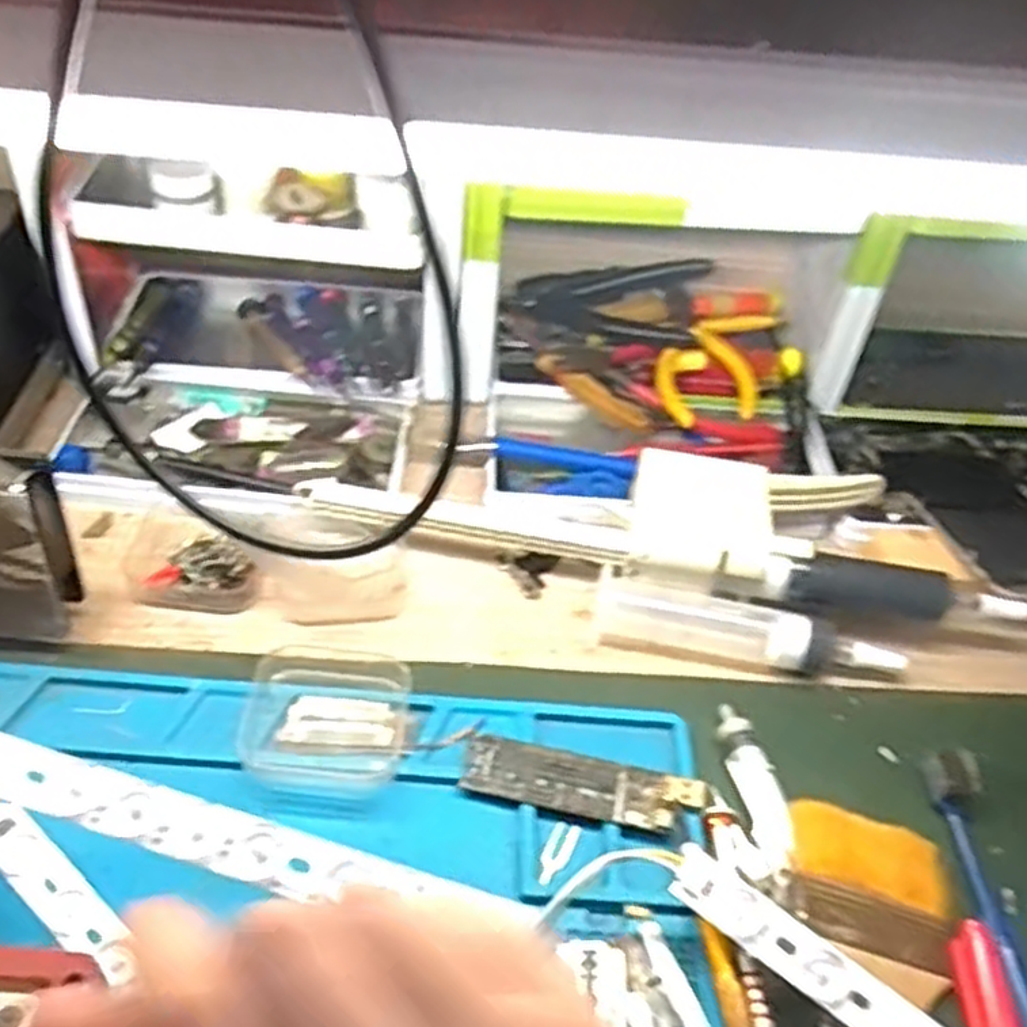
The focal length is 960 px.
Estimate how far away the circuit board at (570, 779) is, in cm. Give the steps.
Edges: (461, 758), (700, 812)
True size ≈ 9.7 cm
Size in the image = √((700 - 461)² + (812 - 758)²) = 245 px
Distance = focal length × true size / size in the image = 960 × 9.7 / 245 = 38.0 cm
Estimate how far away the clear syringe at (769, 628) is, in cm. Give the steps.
Edges: (593, 606), (908, 662)
True size ≈ 14.6 cm
Size in the image = √((908 - 593)² + (662 - 606)²) = 320 px
Distance = focal length × true size / size in the image = 960 × 14.6 / 320 = 43.8 cm
